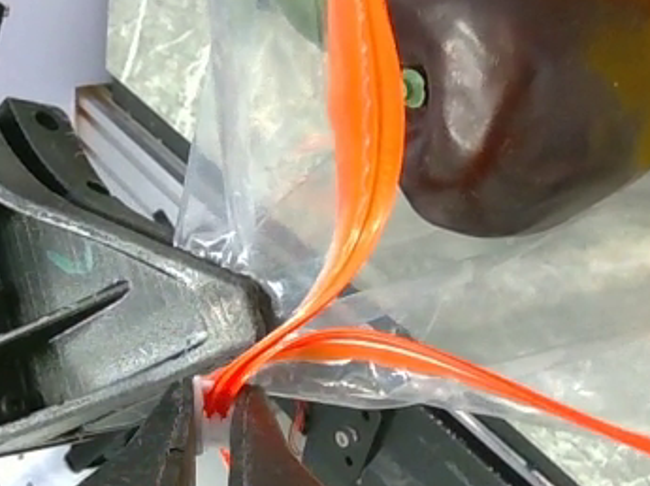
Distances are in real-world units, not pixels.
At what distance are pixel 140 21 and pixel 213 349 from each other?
443 millimetres

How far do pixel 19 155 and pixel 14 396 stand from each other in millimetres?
68

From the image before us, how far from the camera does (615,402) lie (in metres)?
0.31

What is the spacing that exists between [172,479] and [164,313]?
66 millimetres

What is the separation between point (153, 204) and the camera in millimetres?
567

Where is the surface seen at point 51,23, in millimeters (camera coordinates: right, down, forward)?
(-215, -172, 576)

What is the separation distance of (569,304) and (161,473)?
0.847 ft

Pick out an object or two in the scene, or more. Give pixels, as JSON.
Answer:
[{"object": "purple fruit", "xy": [534, 68]}]

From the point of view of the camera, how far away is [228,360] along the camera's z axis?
14.5cm

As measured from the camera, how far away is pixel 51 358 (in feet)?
0.56

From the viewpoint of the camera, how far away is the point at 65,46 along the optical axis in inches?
23.36

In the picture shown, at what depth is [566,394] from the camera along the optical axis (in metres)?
0.33

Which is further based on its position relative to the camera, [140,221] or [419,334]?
[419,334]

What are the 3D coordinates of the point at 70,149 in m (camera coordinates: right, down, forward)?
(-0.074, -0.027, 0.210)

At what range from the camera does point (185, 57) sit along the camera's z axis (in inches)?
19.67

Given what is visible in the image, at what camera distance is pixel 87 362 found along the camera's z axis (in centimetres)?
16.3

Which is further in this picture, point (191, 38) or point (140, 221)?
point (191, 38)

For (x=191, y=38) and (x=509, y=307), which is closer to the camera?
(x=509, y=307)
